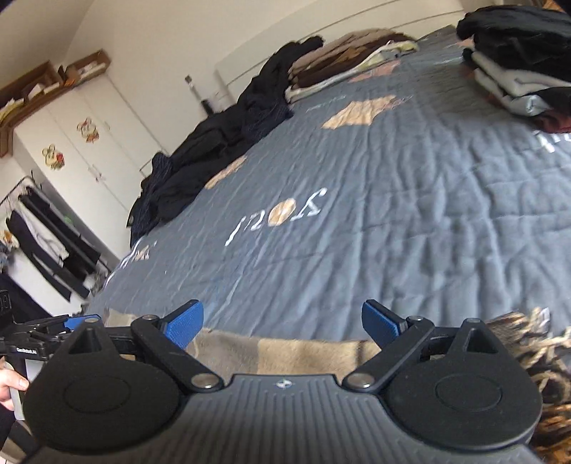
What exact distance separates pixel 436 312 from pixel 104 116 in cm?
284.9

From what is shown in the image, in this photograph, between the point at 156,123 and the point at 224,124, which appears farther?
the point at 156,123

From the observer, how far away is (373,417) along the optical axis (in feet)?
0.143

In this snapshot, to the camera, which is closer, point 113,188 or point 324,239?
point 324,239

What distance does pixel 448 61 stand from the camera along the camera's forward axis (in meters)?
0.623

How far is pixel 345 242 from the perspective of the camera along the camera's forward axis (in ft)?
1.075

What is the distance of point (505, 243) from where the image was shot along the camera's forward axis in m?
0.181

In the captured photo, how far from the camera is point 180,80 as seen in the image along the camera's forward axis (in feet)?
6.162

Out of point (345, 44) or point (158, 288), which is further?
point (345, 44)

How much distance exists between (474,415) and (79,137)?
8.836 feet

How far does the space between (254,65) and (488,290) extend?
6.245 feet

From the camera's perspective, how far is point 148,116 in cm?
224.0

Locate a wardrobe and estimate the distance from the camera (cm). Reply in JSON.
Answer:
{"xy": [79, 143], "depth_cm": 173.1}

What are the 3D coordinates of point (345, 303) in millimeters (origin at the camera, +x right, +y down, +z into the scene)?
(65, 65, 262)

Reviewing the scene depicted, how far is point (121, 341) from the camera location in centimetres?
7.7

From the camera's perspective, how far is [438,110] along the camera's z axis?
0.418 m

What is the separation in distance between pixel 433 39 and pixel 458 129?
3.862 feet

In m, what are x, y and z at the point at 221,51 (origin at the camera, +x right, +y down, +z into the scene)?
(-0.461, -1.415, 1.598)
